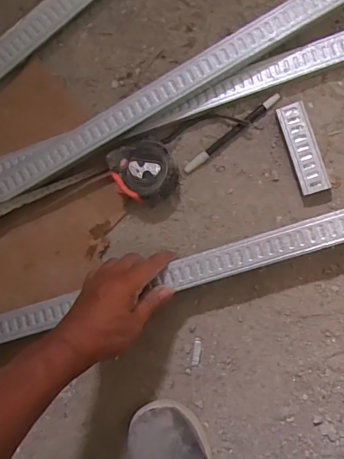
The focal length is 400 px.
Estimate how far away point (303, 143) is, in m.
0.484
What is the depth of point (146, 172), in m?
0.481
